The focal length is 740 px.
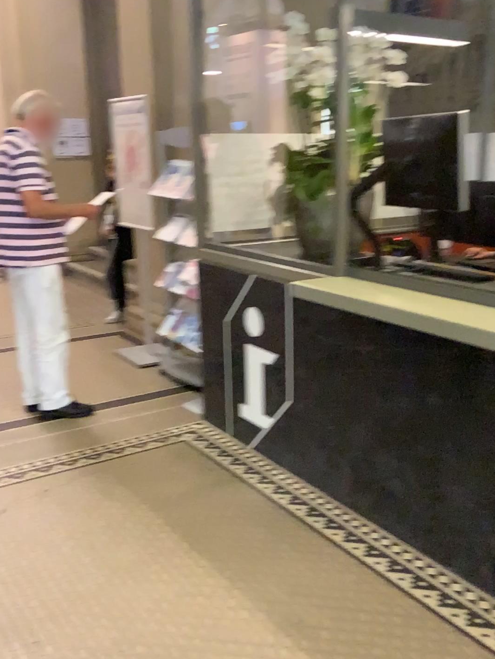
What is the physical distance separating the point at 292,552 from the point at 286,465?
72cm

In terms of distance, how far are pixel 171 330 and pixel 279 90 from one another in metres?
1.67

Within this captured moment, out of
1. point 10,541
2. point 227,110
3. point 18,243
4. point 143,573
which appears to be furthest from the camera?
point 227,110

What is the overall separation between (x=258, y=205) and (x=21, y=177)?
1245 millimetres

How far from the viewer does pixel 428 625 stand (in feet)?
7.61

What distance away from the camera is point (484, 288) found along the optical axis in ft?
8.34

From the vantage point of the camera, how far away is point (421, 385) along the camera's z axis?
266 centimetres

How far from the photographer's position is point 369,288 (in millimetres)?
2644

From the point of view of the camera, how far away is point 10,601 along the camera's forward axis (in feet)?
8.36

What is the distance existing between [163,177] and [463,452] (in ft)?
9.90

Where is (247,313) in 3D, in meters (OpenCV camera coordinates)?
(0.00, -0.08, 3.65)

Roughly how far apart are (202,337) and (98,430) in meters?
0.78

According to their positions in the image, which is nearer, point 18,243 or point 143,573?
point 143,573

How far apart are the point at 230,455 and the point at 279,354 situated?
0.60 m

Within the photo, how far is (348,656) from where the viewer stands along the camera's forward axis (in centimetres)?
219

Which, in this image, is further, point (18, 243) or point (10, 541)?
point (18, 243)

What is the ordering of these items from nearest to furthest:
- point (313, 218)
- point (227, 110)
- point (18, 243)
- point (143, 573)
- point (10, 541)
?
point (143, 573), point (10, 541), point (313, 218), point (18, 243), point (227, 110)

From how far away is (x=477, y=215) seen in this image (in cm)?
390

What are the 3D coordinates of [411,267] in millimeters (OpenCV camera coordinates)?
(691, -261, 3106)

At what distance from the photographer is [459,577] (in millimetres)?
2555

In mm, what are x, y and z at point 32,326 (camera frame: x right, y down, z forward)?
(-1219, -14, 4254)

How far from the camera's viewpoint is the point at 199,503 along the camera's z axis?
322cm
